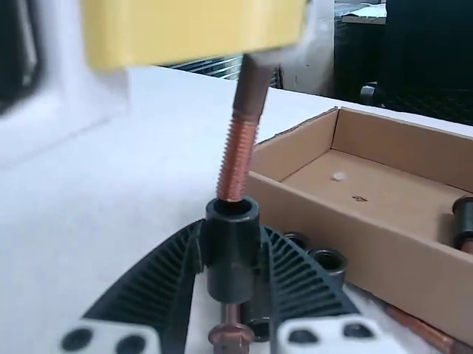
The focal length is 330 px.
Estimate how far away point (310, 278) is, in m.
0.094
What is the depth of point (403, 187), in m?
0.261
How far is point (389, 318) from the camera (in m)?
0.172
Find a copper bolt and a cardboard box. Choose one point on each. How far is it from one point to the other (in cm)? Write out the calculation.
Copper bolt: pixel (255, 77), depth ≈ 10.2 cm
Cardboard box: pixel (386, 215), depth ≈ 23.2 cm
Gap across the image ≈ 11.1 cm
Depth gap = 23.2 - 10.2 = 13.0 cm
Total distance = sqrt(gap across the image^2 + depth gap^2) = sqrt(11.1^2 + 13.0^2) = 17.1 cm
